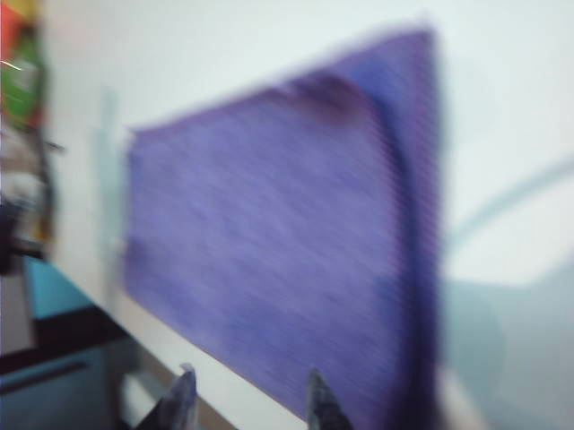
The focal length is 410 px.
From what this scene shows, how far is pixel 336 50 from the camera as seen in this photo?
5.86 inches

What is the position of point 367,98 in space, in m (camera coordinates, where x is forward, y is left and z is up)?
(0.138, -0.025, 0.039)

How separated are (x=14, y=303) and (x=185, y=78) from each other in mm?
2768

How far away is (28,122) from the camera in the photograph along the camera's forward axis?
2.374ft

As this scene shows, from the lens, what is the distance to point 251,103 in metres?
0.198

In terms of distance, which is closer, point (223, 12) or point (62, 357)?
point (223, 12)

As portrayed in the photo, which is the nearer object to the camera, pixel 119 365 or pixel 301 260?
pixel 301 260

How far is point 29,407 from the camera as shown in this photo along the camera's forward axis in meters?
2.849

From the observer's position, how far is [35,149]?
2.413ft

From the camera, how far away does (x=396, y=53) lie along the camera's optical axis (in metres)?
0.128

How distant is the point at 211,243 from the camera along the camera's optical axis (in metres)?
0.246

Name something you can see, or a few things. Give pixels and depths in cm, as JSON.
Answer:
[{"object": "cloth", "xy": [287, 225], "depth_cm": 18.5}]

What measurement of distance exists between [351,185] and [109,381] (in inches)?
140.66

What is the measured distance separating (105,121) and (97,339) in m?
3.001

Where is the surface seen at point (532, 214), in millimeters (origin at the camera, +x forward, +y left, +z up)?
(103, -60, 0)

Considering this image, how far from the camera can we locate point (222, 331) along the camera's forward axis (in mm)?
245

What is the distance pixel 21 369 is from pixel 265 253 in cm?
326.7

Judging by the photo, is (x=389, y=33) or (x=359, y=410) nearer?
(x=389, y=33)
